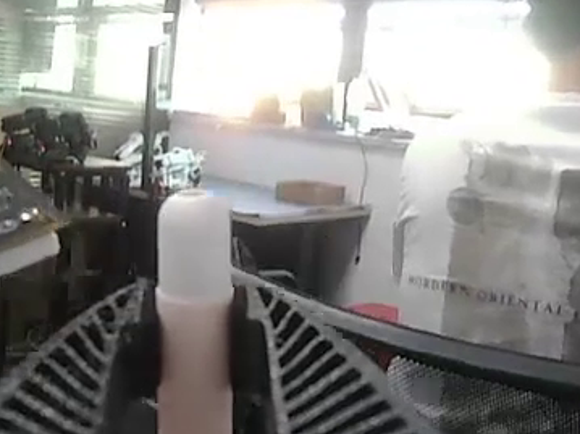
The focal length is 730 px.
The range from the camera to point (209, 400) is 5.1 in.
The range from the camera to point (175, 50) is 130.1 in.
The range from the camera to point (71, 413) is 3.7 in.
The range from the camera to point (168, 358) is 4.9 in.
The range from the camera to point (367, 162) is 107.3 in.
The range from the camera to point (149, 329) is 4.7 in.
